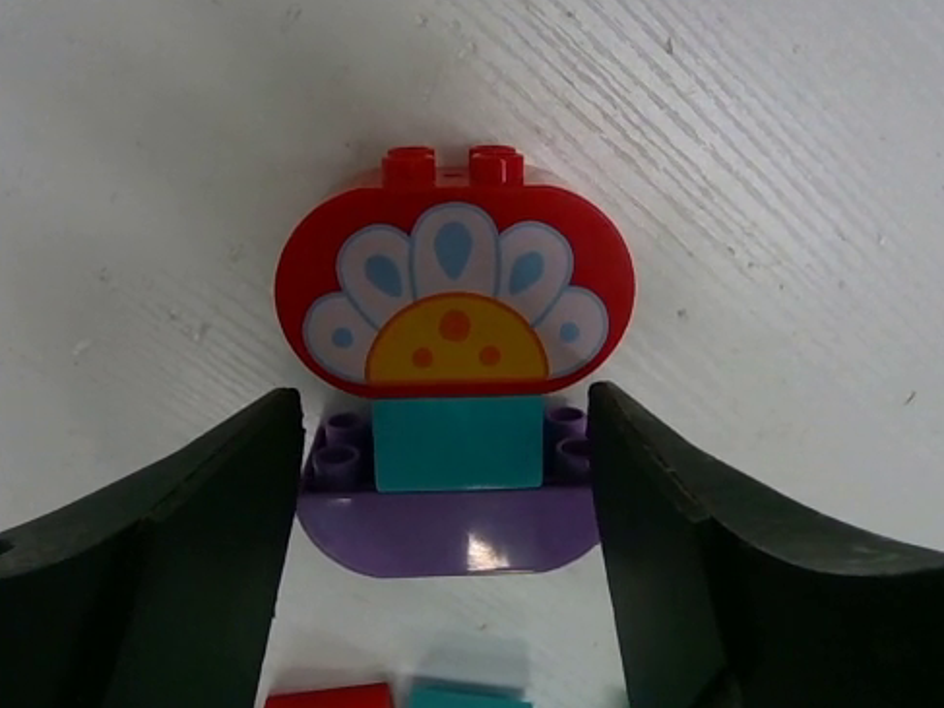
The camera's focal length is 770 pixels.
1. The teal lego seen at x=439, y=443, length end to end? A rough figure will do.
The object referred to as the teal lego seen at x=439, y=443 is roughly 3cm long.
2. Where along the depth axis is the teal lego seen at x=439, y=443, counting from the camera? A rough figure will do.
The image puts the teal lego seen at x=439, y=443 at a depth of 14cm.
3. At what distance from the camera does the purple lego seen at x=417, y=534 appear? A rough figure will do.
The purple lego seen at x=417, y=534 is at a depth of 15cm.
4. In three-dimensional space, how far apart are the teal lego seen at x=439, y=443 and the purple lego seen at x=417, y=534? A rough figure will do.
The distance of the teal lego seen at x=439, y=443 from the purple lego seen at x=417, y=534 is about 2cm.
